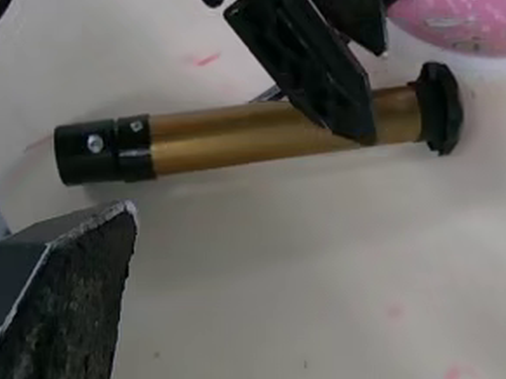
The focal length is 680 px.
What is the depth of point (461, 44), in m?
0.32
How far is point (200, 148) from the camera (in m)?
0.30
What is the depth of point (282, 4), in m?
0.23
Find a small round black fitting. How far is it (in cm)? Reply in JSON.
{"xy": [437, 87], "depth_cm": 31.0}
